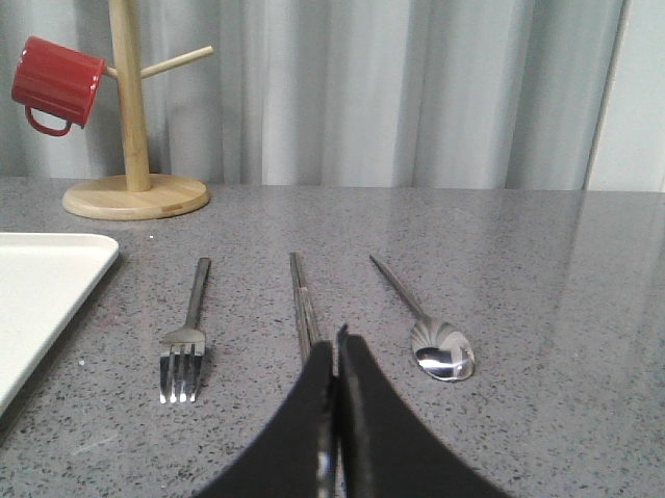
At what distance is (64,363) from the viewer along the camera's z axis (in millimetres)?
290

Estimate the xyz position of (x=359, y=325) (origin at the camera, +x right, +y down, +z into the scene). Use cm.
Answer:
(1.8, 5.2, 34.4)

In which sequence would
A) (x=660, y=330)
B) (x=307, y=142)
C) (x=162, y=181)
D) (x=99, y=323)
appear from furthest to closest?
(x=307, y=142)
(x=162, y=181)
(x=660, y=330)
(x=99, y=323)

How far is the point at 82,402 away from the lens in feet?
0.85

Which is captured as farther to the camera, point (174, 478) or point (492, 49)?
point (492, 49)

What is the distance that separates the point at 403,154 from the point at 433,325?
38.6 cm

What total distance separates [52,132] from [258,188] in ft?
0.77

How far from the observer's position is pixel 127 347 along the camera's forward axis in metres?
0.31

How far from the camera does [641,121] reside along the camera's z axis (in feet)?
2.23

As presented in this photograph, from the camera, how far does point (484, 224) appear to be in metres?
0.56

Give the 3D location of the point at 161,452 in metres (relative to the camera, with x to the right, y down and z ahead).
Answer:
(-0.076, 0.091, 0.233)

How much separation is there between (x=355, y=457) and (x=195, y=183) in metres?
0.56

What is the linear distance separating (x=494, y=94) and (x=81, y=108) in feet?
1.57

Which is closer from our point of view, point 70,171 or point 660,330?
point 660,330

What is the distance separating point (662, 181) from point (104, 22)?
74.8cm

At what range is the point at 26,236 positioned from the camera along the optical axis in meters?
0.44

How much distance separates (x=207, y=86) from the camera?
620mm

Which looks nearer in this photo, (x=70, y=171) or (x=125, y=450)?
(x=125, y=450)

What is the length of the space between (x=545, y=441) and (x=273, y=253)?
0.27 metres

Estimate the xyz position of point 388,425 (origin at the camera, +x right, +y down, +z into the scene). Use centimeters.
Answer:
(0.8, 2.7, 7.9)

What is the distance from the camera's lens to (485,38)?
62.7 centimetres

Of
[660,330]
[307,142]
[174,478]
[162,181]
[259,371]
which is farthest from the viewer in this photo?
[307,142]

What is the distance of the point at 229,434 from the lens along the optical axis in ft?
0.81
